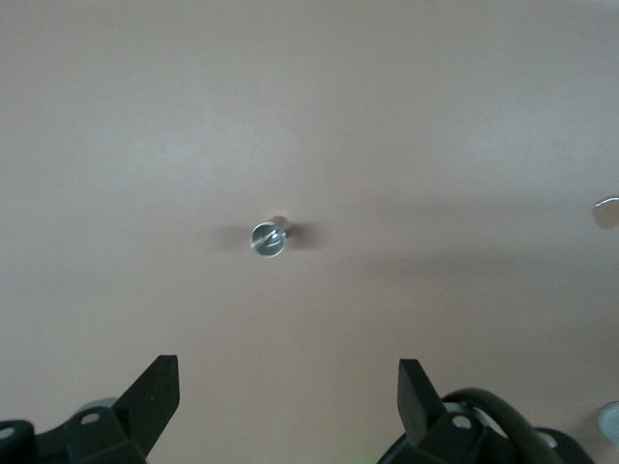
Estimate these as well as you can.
In this image, the depth of the spot at pixel (258, 403) is roughly 68.5 cm.
In this image, the depth of the spot at pixel (572, 207) is roughly 61.0 cm.
In this image, the depth of the spot at pixel (534, 248) is roughly 62.3 cm.
